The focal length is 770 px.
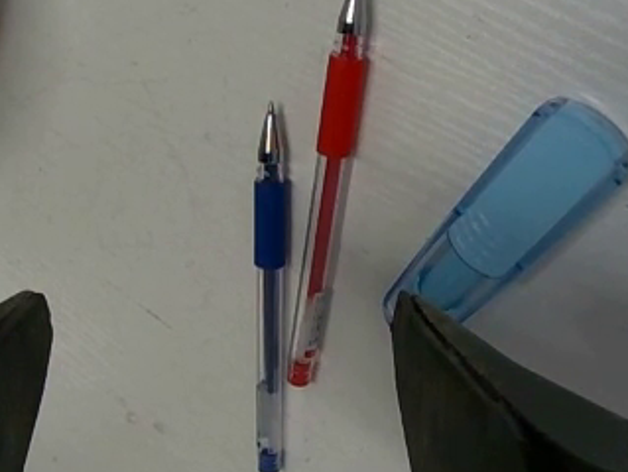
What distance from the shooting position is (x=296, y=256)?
0.26 meters

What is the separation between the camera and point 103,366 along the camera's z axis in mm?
325

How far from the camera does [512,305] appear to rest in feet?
0.74

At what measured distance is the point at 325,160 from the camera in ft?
0.77

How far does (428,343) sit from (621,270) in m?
0.10

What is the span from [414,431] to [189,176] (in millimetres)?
157

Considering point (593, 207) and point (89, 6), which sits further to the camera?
point (89, 6)

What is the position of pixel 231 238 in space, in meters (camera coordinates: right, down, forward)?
(-0.029, 0.001, 0.268)

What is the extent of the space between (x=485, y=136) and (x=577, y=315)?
55 mm

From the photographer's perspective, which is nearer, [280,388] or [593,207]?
[593,207]

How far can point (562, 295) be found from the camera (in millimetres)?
216

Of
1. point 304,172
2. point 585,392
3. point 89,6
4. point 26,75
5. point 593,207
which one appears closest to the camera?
point 593,207

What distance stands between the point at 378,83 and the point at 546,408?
0.474 feet

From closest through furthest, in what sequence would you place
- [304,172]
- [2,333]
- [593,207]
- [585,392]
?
[2,333], [593,207], [585,392], [304,172]

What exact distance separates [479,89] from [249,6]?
7.6 centimetres

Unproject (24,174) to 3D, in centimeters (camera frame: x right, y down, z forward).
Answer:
(-12.1, -2.6, 31.2)

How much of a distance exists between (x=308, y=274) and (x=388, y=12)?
0.09 metres

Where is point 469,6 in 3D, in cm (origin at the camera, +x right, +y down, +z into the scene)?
(4.0, -6.0, 20.4)

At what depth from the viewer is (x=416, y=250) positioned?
0.23 m

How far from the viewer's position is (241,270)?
27.1 centimetres

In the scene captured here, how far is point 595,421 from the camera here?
0.09 m

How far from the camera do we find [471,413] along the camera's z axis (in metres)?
0.10

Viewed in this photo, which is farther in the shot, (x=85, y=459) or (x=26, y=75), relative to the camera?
(x=85, y=459)
